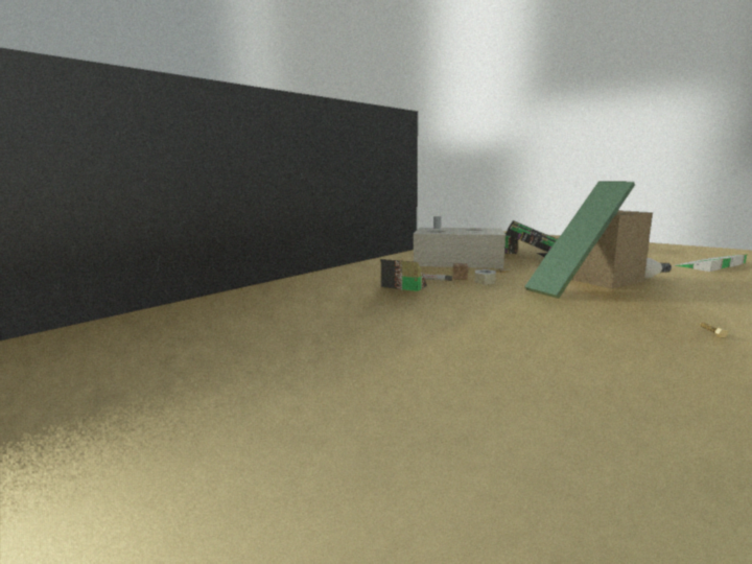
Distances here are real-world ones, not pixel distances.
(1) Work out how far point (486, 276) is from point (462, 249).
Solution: around 13.8 centimetres
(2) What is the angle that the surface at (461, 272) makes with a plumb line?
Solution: around 1°
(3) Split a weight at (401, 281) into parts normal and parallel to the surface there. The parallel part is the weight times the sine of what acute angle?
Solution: around 90°
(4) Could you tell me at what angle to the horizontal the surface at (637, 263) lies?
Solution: around 90°
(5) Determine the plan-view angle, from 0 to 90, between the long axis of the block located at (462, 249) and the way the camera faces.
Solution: around 78°
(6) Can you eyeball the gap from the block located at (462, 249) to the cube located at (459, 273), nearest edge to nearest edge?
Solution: around 7.5 centimetres
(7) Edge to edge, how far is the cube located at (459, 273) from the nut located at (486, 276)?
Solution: around 1.3 centimetres
